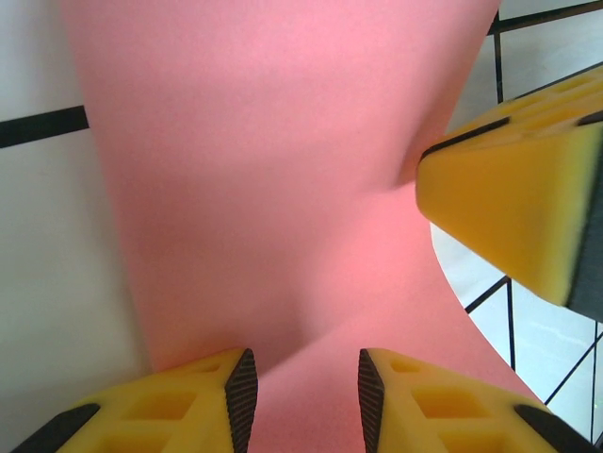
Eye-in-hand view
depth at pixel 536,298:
183 mm
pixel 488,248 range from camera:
80 mm
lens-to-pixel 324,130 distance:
95 mm
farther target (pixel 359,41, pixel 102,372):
pixel 359,41
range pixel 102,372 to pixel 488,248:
85 mm
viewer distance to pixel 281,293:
97 mm
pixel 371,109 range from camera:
103 mm
